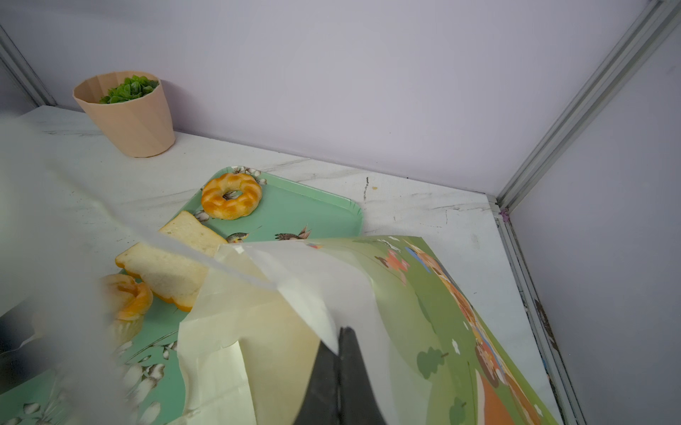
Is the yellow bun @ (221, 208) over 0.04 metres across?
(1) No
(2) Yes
2
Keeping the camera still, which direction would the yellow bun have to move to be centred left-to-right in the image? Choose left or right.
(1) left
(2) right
2
